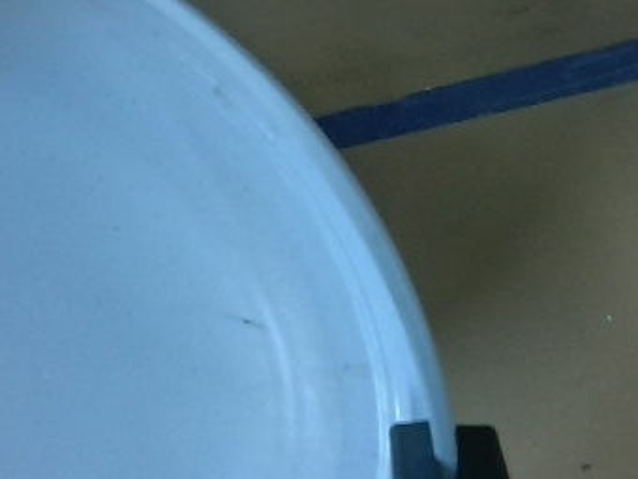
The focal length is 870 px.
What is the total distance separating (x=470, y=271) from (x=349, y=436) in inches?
2.15

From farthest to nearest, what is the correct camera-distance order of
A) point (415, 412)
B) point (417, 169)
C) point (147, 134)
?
point (417, 169), point (147, 134), point (415, 412)

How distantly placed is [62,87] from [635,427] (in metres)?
0.171

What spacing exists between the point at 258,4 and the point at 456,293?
9.1 cm

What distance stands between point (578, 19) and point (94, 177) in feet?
0.392

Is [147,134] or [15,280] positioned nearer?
[147,134]

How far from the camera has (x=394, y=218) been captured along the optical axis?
0.225 m

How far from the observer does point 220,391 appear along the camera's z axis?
216mm

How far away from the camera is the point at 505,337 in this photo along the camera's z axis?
23.2 cm

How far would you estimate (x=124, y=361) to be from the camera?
222 mm

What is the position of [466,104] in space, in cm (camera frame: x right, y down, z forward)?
(3.6, -3.3, 20.9)

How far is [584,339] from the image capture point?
22.7 centimetres

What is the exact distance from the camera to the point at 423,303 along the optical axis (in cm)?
23.3

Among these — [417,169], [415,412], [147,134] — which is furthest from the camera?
[417,169]

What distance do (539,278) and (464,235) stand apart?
2.3 centimetres

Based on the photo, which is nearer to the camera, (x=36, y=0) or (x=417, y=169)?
(x=36, y=0)

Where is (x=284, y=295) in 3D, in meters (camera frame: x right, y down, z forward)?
(-0.008, 0.013, 0.202)

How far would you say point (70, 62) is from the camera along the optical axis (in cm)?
19.4

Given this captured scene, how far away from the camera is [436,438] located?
0.504ft

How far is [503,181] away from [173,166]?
0.081 metres

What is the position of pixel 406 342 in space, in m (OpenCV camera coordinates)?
(0.018, 0.021, 0.177)

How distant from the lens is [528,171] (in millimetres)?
213
